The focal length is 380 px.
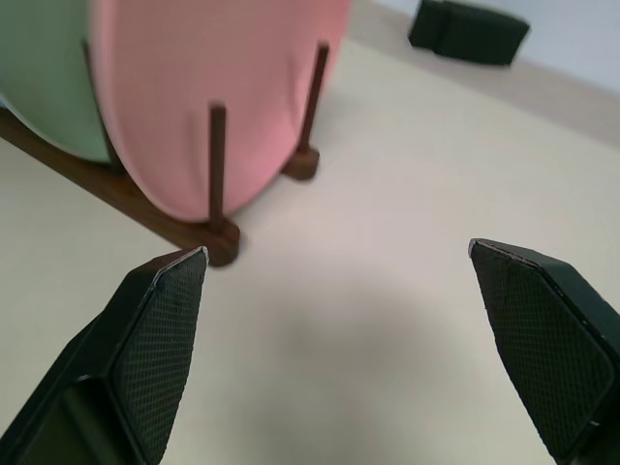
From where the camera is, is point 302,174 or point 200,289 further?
point 302,174

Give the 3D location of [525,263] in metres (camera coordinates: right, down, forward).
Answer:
(0.045, 0.007, 0.077)

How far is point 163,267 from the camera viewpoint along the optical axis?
2.97 inches

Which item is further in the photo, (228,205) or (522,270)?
(228,205)

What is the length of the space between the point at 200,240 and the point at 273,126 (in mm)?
93

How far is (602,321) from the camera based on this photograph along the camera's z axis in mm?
61

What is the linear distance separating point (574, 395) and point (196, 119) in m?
0.175

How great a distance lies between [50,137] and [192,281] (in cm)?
15.8

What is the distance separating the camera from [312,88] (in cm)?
24.6

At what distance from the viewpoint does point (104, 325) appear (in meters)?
0.062

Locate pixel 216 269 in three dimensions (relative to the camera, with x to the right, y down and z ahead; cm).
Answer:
(-5.2, 2.3, 22.4)

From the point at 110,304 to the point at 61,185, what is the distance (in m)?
0.226

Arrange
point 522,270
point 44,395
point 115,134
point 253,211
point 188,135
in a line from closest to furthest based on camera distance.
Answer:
point 44,395 < point 522,270 < point 115,134 < point 188,135 < point 253,211

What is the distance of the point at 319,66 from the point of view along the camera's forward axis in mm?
236

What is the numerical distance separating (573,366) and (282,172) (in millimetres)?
245

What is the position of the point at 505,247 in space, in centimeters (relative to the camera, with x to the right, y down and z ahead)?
(4.8, 0.4, 9.0)

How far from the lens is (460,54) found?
1.739 ft

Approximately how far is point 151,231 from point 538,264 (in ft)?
0.707

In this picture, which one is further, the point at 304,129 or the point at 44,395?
the point at 304,129

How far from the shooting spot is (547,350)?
70 millimetres

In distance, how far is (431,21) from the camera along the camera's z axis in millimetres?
508

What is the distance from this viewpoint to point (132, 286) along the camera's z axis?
2.74 inches

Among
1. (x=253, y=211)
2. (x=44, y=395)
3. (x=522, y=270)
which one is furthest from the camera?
(x=253, y=211)
